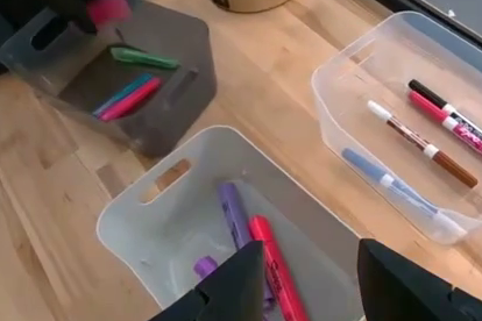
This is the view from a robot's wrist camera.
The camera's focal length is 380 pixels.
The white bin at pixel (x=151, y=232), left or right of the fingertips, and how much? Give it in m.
Should be 0.130 meters left.
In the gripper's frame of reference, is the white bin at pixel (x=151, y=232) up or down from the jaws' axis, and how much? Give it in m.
It's 0.105 meters down.
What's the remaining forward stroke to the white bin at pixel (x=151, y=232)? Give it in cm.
Close to 22.0 centimeters.
